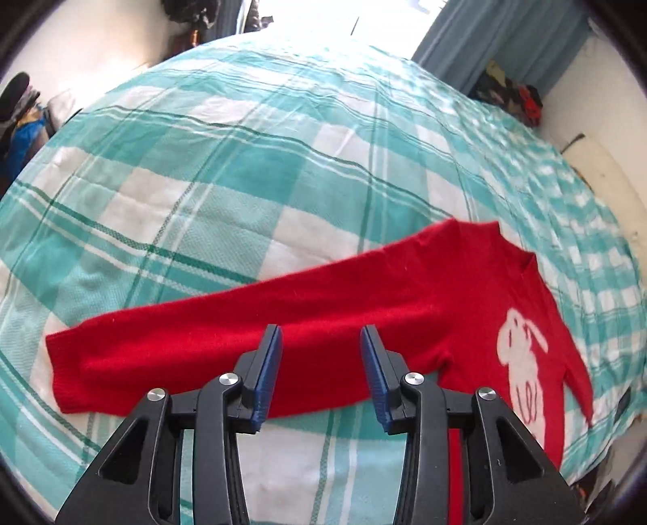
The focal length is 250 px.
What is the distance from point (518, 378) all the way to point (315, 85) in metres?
0.56

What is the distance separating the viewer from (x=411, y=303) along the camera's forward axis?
21.0 cm

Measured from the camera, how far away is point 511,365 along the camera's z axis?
0.693ft

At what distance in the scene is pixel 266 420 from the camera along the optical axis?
0.14m

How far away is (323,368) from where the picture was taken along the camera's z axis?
0.16 metres

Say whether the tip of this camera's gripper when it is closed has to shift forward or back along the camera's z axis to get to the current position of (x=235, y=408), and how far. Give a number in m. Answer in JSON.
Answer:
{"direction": "back", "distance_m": 0.064}

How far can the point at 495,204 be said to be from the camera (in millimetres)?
379

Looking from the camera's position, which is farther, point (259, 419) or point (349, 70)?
point (349, 70)

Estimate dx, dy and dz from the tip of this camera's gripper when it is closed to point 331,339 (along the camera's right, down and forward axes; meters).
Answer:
(0.008, 0.017, 0.042)

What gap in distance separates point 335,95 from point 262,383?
0.46 metres

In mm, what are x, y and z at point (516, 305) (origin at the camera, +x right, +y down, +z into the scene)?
(281, 56, 273)

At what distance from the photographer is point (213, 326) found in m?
0.16

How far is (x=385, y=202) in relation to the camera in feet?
0.86

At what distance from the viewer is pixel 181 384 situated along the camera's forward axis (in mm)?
126

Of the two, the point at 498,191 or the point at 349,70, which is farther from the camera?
the point at 349,70

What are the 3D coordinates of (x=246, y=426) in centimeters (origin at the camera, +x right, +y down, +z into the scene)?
(-2.3, 5.0, 6.4)

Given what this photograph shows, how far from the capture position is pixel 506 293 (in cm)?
27.3

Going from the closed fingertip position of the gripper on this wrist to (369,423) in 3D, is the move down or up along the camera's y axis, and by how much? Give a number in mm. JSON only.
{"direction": "down", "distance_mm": 77}

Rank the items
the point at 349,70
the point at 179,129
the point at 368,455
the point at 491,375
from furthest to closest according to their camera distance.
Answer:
1. the point at 349,70
2. the point at 179,129
3. the point at 491,375
4. the point at 368,455

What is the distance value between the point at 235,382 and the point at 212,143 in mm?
255

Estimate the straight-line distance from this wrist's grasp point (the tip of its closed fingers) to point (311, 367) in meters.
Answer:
0.04

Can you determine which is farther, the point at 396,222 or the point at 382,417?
the point at 396,222

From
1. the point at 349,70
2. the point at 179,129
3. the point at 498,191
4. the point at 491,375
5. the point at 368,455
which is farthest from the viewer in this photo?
the point at 349,70

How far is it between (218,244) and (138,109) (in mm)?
274

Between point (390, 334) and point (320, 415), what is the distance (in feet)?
0.27

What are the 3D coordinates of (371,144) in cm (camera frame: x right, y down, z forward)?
(7.1, -17.2, 31.6)

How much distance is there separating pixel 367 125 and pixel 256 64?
11.34 inches
